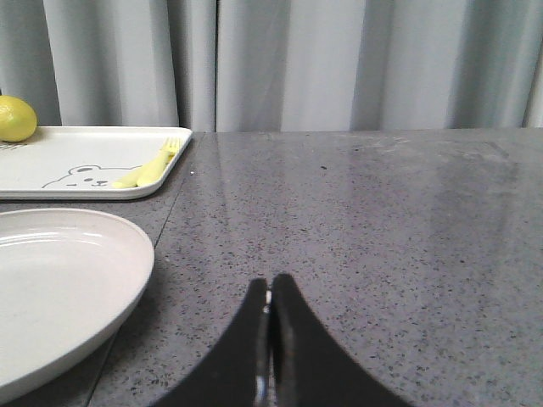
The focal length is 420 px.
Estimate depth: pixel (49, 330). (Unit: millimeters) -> About 251 mm.
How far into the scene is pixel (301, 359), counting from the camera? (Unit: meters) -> About 0.074 m.
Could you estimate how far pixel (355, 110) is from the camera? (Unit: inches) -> About 28.0 in.
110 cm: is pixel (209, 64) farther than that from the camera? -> No.
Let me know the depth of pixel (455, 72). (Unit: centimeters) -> About 69.1 cm.
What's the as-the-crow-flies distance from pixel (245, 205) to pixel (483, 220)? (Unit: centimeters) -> About 22.5 cm.
